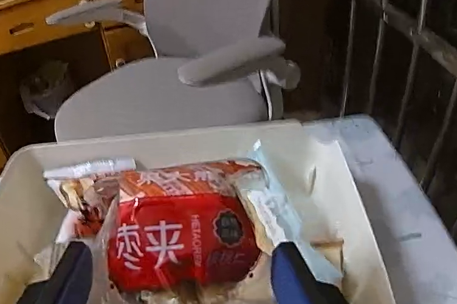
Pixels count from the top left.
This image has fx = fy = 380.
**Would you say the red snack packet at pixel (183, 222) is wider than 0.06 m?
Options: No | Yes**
No

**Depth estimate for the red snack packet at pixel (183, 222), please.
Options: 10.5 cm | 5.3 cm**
10.5 cm

